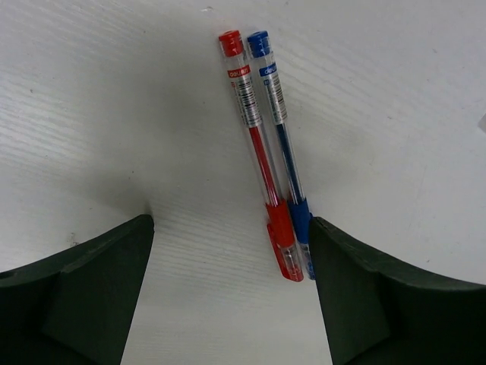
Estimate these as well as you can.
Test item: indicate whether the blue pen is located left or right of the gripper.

right

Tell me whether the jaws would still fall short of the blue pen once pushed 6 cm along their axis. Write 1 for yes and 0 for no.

0

